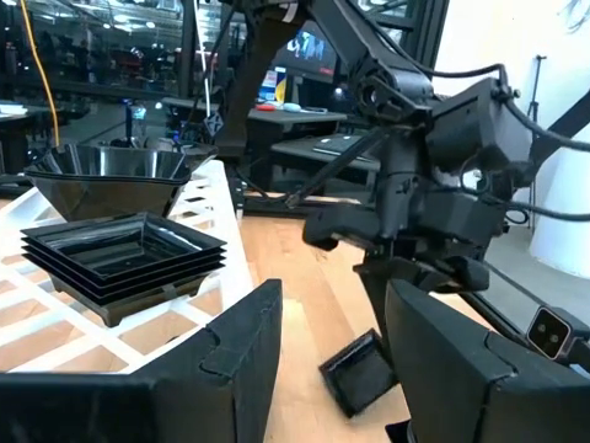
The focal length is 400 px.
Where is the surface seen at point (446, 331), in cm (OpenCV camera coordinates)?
(2.8, 2.0, 7.3)

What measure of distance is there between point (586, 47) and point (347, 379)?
339.2 cm

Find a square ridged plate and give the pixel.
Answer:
(124,255)

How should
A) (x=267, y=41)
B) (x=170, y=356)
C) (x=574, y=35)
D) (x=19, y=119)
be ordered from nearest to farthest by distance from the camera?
1. (x=170, y=356)
2. (x=267, y=41)
3. (x=19, y=119)
4. (x=574, y=35)

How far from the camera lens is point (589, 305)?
2.312 meters

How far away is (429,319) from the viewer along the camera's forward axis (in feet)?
0.258

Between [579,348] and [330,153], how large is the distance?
89.9cm

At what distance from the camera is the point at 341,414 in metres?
0.316

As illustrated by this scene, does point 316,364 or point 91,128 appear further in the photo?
point 91,128

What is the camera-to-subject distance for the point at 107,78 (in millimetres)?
3446

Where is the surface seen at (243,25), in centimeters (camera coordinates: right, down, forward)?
(-7.2, -27.6, 56.1)

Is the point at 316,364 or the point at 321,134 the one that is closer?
the point at 316,364

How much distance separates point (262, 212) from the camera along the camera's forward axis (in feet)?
2.526

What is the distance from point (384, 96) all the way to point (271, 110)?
112.2 centimetres

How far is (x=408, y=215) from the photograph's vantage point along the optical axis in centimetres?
33.3

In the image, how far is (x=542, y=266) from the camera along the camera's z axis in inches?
111.45

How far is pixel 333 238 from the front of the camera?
0.335 m

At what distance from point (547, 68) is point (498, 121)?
11.627ft
